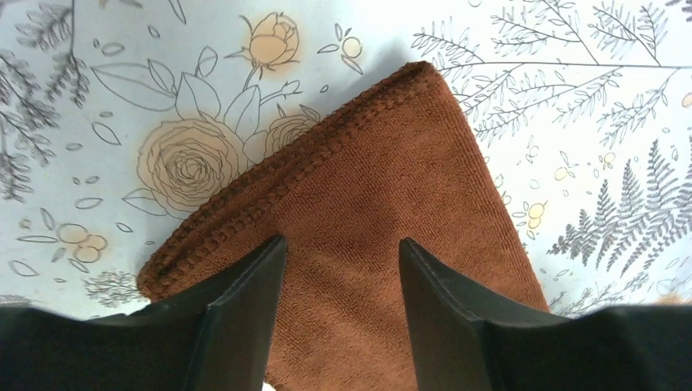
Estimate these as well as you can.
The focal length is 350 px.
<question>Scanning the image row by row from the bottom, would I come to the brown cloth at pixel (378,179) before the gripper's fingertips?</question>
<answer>No.</answer>
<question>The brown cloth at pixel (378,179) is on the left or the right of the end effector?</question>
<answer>I'd say right.</answer>
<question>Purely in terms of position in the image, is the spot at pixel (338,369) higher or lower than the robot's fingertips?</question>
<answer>The spot at pixel (338,369) is lower in the image.</answer>
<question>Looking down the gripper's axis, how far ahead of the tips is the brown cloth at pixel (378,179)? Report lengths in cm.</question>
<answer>2.3 centimeters in the pointing direction.</answer>
